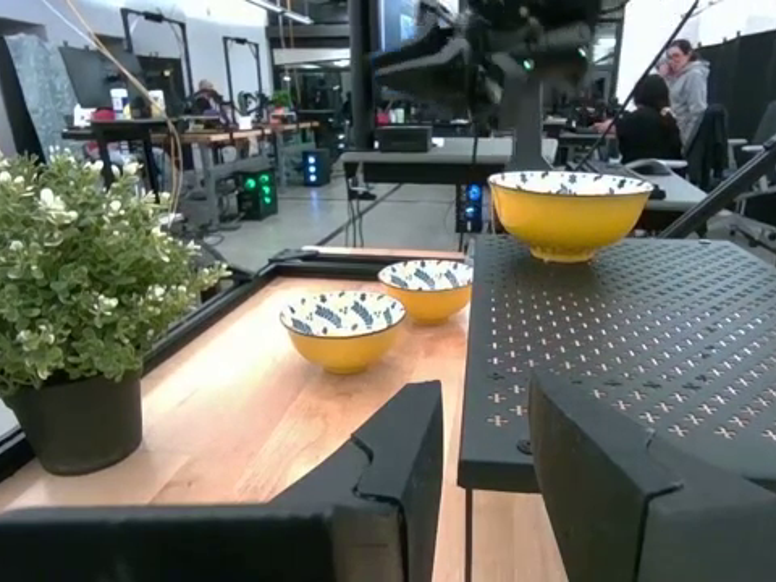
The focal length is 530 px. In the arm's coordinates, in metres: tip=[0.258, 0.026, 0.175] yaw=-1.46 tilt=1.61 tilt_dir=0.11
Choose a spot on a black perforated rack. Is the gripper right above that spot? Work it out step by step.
Black perforated rack: at (759, 374)
Going straight down, the gripper lands: below the image
Error right in the image ≈ 0.138 m
Error up in the image ≈ 0.114 m
Image right, in the arm's axes = (cos(yaw), sin(yaw)) = (cos(-1.46), sin(-1.46)) = (0.111, -0.994)
Image up, in the arm's axes = (-sin(yaw), cos(yaw)) = (0.994, 0.111)
Move = error right × image right + error up × image up = 0.138 × (0.111, -0.994) + 0.114 × (0.994, 0.111) = (0.129, -0.125) m
New position = tip + move = (0.258, 0.026) + (0.129, -0.125) = (0.387, -0.099) m
Distance to move = √(0.129² + (-0.125)²) = 0.180 m
Lined up (within 0.02 m)? 0.180 ≥ 0.02, so no
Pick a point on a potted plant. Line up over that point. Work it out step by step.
Potted plant: at (55, 282)
Going straight down, the gripper lands: below the image
Error right in the image ≈ -0.221 m
Error up in the image ≈ 0.178 m
Image right, in the arm's axes = (cos(yaw), sin(yaw)) = (cos(-1.46), sin(-1.46)) = (0.111, -0.994)
Image up, in the arm's axes = (-sin(yaw), cos(yaw)) = (0.994, 0.111)
Move = error right × image right + error up × image up = -0.221 × (0.111, -0.994) + 0.178 × (0.994, 0.111) = (0.152, 0.239) m
New position = tip + move = (0.258, 0.026) + (0.152, 0.239) = (0.410, 0.265) m
Distance to move = √(0.152² + 0.239²) = 0.283 m
Lined up to begin with (within 0.02 m)? 0.283 ≥ 0.02, so no
